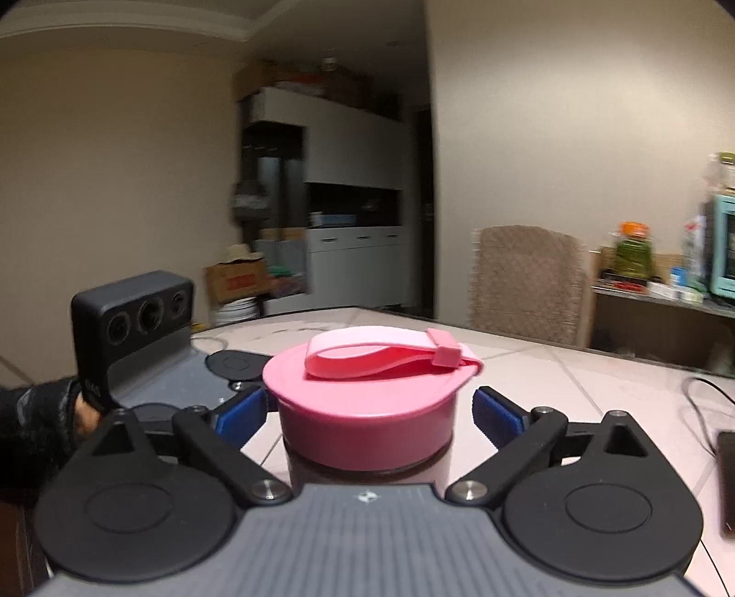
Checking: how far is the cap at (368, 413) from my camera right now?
115 millimeters
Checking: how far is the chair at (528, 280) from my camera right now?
1127 millimeters
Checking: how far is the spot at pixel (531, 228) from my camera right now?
1109 millimeters
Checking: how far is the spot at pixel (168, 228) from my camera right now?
1972 millimeters
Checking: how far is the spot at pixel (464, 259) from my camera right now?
1453 millimeters
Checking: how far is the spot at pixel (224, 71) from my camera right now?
1960 millimeters
